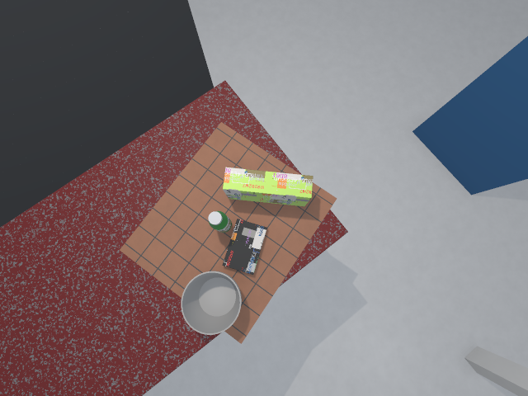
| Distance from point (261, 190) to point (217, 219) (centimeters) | 12.4 |
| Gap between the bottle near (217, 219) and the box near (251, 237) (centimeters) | 1.1 |
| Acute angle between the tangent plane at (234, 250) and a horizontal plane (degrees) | 0 |
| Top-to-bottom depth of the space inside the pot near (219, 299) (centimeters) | 8.5 |
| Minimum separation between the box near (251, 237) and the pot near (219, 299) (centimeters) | 2.0 |
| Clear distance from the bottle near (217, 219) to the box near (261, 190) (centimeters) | 5.0 |
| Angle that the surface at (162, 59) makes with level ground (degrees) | 90 |
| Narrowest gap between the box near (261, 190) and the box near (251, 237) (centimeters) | 5.5 |
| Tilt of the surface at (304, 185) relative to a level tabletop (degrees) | 0 |
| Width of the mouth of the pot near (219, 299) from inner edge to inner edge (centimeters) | 13.3 |
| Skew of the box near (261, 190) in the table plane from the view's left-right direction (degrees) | 6 |
